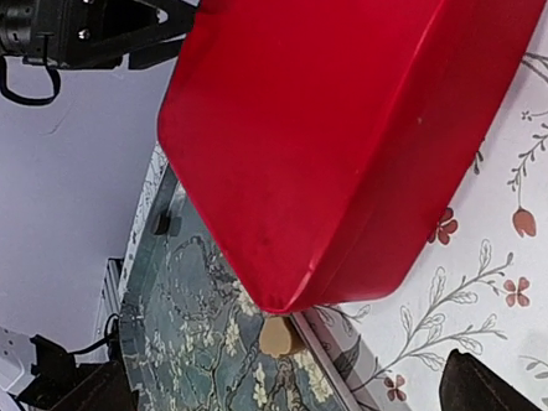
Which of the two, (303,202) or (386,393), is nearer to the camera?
(303,202)

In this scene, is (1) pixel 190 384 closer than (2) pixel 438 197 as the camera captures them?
No

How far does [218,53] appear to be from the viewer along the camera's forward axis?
21.4 cm

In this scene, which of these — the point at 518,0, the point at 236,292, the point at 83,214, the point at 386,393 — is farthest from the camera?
the point at 83,214

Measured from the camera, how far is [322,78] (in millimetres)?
144

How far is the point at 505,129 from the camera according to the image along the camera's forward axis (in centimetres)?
14.9

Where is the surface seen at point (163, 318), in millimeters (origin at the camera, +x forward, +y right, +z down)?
(415, -113, 117)

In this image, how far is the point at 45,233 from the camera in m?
0.587

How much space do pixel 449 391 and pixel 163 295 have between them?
0.366 m

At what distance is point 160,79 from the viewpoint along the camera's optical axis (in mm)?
536

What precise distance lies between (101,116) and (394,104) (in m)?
0.499

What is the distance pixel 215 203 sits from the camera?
0.652 ft

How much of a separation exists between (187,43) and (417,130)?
0.180 metres

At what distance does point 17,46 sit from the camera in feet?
0.798

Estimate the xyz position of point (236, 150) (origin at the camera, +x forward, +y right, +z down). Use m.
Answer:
(0.187, -0.017, -0.024)

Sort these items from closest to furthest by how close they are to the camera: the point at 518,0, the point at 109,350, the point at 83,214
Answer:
the point at 518,0, the point at 109,350, the point at 83,214

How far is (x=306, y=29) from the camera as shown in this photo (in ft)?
0.503

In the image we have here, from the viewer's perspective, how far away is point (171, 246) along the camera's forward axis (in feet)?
1.345

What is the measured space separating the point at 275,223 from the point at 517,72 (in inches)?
4.50

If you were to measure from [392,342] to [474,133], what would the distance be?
102 millimetres

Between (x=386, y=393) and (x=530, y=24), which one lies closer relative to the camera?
(x=530, y=24)

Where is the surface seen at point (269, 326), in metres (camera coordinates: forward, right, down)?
(0.234, -0.003, 0.069)

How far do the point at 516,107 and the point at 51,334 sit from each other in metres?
0.794
